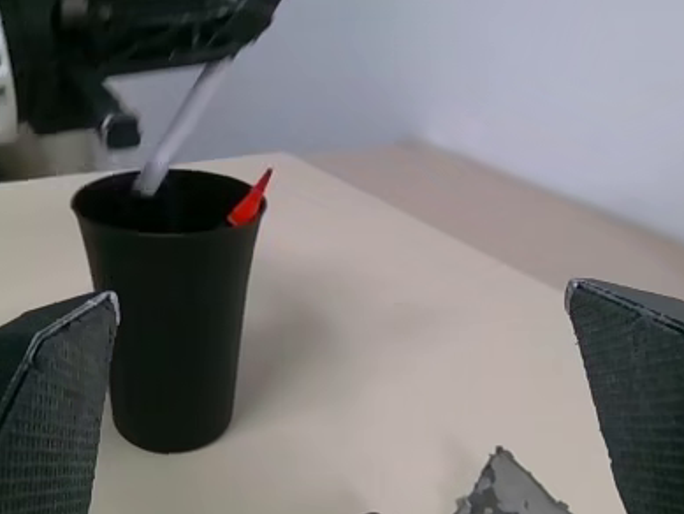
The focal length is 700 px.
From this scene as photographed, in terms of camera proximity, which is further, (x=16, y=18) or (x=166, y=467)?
(x=166, y=467)

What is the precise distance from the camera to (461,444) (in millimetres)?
339

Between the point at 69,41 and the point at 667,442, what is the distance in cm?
20.7

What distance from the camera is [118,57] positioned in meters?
0.227

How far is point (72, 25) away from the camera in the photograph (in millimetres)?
215

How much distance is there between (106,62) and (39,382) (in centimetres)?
18.0

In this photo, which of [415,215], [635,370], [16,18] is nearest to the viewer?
[635,370]

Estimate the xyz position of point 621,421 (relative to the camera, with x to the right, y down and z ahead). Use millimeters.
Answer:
(35, 21, 90)

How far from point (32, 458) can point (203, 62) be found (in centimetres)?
20.7

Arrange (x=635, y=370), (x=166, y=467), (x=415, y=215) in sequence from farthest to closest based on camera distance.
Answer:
(x=415, y=215), (x=166, y=467), (x=635, y=370)

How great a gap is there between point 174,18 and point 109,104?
39 mm

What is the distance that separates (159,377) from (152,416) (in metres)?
0.022

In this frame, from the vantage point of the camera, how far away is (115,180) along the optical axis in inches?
12.08

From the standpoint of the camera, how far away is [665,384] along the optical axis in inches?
3.14

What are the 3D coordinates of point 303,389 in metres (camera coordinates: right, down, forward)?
(-0.021, 0.070, 0.366)

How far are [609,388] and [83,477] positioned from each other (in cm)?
6.8

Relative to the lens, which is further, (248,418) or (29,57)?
(248,418)

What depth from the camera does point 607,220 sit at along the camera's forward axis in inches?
26.59

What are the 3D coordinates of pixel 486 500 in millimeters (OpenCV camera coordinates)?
(58, 98, 284)

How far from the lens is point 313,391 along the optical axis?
367 millimetres

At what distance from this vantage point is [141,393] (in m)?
0.294

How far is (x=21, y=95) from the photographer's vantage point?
213 mm
